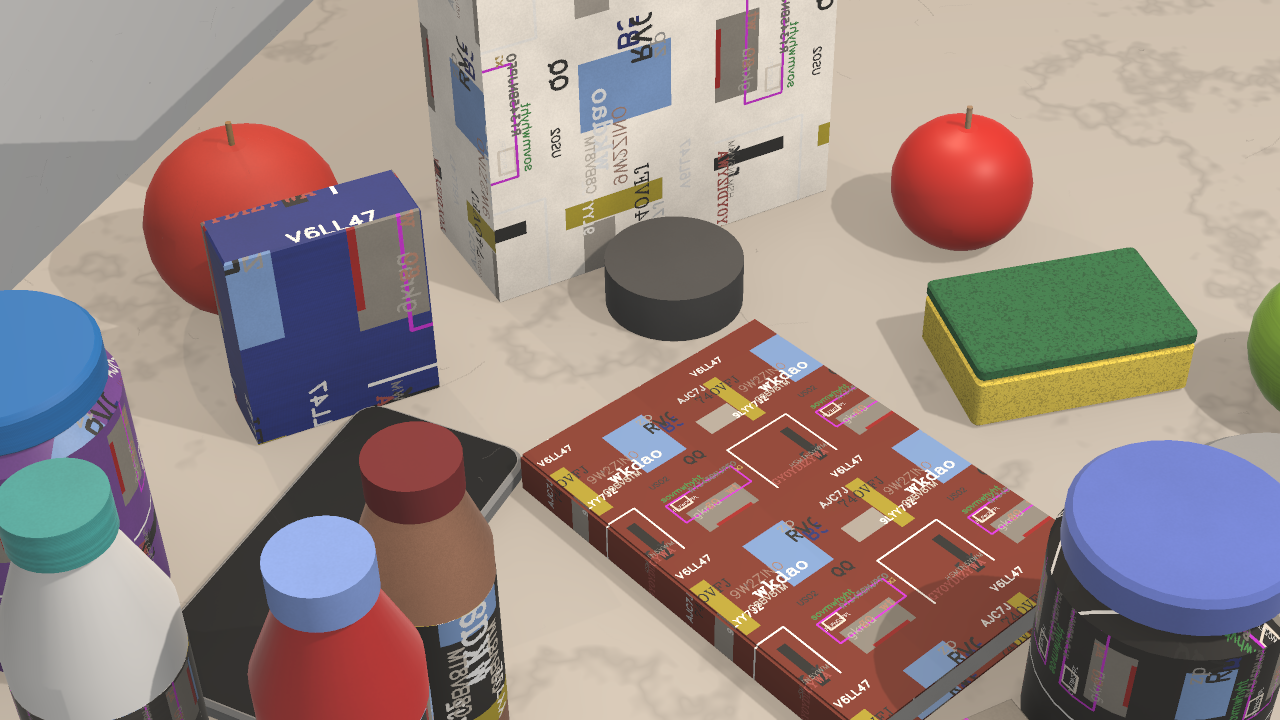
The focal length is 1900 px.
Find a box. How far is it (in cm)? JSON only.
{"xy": [323, 304], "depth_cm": 70.8}
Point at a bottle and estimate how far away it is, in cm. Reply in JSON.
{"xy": [87, 606], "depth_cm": 49.9}
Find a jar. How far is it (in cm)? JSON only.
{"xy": [1159, 591], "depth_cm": 53.8}
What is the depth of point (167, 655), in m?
0.52
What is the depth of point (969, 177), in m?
0.79
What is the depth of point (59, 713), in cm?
51.2
